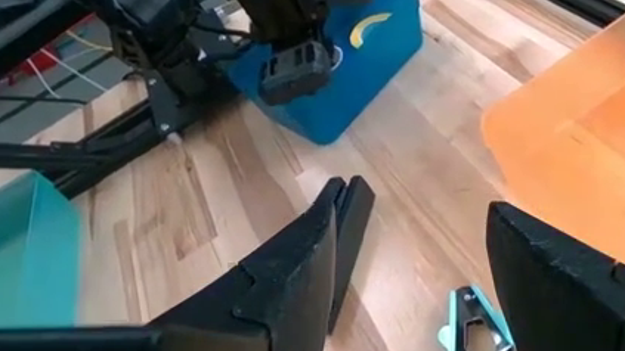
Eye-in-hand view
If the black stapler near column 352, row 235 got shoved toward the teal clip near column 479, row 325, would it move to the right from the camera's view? Yes.
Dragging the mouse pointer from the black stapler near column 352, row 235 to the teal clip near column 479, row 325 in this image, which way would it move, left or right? Right.
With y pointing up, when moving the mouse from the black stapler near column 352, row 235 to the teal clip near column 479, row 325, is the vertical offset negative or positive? Negative.
